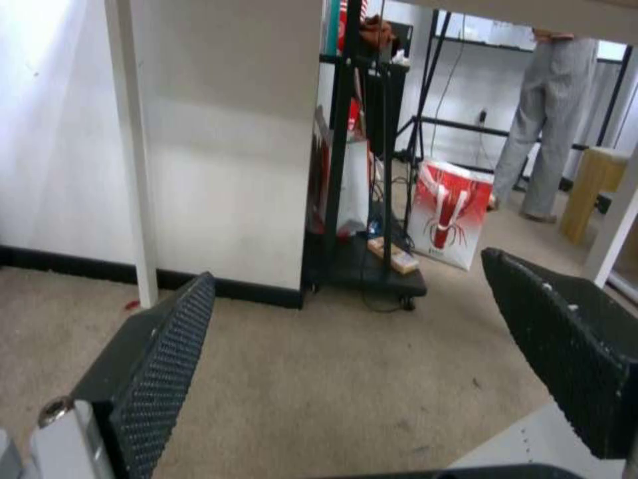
Q: How wide must the gripper open to fit around the bag located at (452, 193) in m?
A: 0.27
